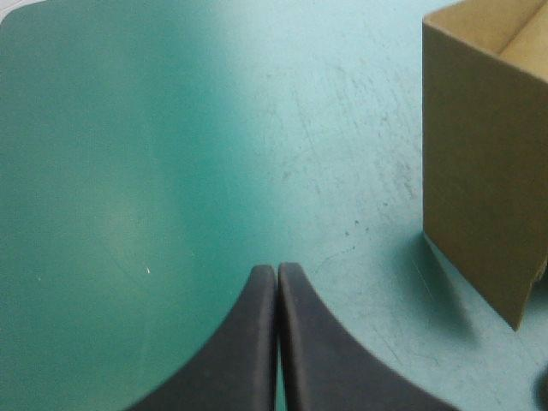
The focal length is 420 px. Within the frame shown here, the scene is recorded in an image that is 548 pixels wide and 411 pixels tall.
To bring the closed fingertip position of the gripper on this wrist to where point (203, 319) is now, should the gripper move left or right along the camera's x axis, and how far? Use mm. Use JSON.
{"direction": "left", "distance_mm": 55}

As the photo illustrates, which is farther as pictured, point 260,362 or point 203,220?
point 203,220

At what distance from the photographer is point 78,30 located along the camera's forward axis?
0.562 m

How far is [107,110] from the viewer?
47.5cm

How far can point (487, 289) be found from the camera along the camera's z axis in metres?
0.298

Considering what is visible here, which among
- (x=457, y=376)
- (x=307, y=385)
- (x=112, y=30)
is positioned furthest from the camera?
(x=112, y=30)

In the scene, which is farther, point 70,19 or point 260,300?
point 70,19

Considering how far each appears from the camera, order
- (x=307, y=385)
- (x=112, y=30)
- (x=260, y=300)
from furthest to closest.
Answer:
(x=112, y=30)
(x=260, y=300)
(x=307, y=385)

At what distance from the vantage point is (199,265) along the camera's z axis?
360 millimetres

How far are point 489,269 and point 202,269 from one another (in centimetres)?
21.6

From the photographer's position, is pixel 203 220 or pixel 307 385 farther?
pixel 203 220

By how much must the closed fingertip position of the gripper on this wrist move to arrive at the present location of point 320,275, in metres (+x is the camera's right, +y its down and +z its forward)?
(0.039, 0.042, 0.223)

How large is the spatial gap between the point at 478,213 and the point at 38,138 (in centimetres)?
43.4

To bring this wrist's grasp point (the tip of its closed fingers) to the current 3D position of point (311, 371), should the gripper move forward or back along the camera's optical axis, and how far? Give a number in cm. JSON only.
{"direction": "back", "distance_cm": 5.2}

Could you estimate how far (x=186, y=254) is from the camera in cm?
36.7

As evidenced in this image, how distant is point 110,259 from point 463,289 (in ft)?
0.954

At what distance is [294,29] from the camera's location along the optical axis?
514mm

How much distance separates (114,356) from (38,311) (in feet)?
0.266

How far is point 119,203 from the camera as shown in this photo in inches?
15.90

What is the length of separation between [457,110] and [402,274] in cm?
15.5

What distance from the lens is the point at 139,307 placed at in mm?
345

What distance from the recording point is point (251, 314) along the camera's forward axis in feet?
0.290

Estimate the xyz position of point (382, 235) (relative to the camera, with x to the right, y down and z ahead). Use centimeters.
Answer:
(9.4, 4.3, 35.6)

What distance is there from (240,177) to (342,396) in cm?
34.9

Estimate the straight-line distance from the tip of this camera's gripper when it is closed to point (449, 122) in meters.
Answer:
0.170

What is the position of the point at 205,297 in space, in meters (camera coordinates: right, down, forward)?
(-0.053, 0.092, 0.344)

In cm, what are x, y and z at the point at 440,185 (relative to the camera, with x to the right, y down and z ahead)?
(11.5, 0.1, 28.9)
